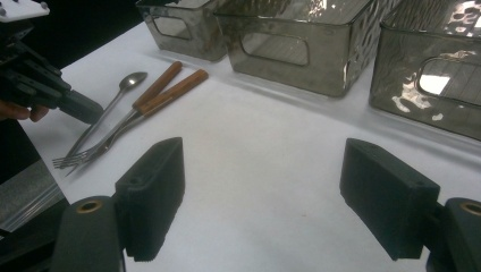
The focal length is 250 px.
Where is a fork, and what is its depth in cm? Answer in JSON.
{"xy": [145, 110], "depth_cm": 29.3}
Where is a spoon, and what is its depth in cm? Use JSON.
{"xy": [135, 77], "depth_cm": 37.0}
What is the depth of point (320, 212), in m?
0.175
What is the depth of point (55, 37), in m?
0.843
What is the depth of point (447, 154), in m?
0.181
